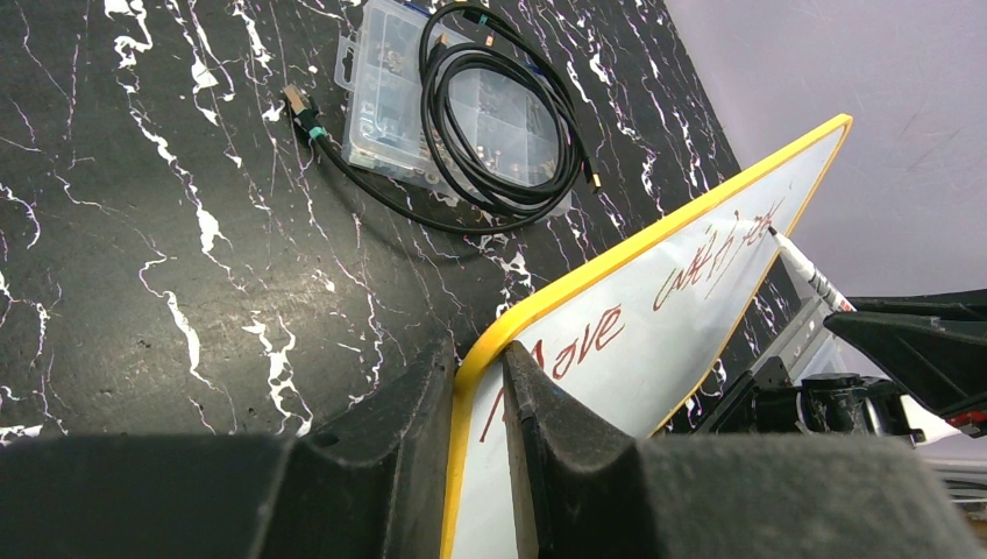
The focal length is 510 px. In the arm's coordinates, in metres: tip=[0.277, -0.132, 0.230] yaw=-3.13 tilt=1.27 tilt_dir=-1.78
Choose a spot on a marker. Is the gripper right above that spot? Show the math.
Marker: pixel (803, 268)
Spot straight below the gripper: (476, 344)
Error right in the image ≈ 0.261 m
Error up in the image ≈ 0.083 m
Image right, in the arm's axes = (cos(yaw), sin(yaw)) = (cos(-3.13), sin(-3.13)) = (-1.000, -0.012)
Image up, in the arm's axes = (-sin(yaw), cos(yaw)) = (0.012, -1.000)
Move = error right * image right + error up * image up = 0.261 * (-1.000, -0.012) + 0.083 * (0.012, -1.000) = (-0.260, -0.086) m
Goal = tip + move = (0.277, -0.132) + (-0.260, -0.086) = (0.017, -0.218) m
Distance to move = sqrt((-0.260)^2 + (-0.086)^2) = 0.274 m
Lined up (within 0.02 m)? 0.274 >= 0.02, so no
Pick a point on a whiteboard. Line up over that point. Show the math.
Whiteboard: pixel (625, 328)
Spot straight below the gripper: (476, 344)
Error right in the image ≈ 0.089 m
Error up in the image ≈ 0.021 m
Image right, in the arm's axes = (cos(yaw), sin(yaw)) = (cos(-3.13), sin(-3.13)) = (-1.000, -0.012)
Image up, in the arm's axes = (-sin(yaw), cos(yaw)) = (0.012, -1.000)
Move = error right * image right + error up * image up = 0.089 * (-1.000, -0.012) + 0.021 * (0.012, -1.000) = (-0.089, -0.022) m
Goal = tip + move = (0.277, -0.132) + (-0.089, -0.022) = (0.188, -0.154) m
Distance to move = sqrt((-0.089)^2 + (-0.022)^2) = 0.092 m
Already lined up (within 0.02 m)? 0.092 >= 0.02, so no
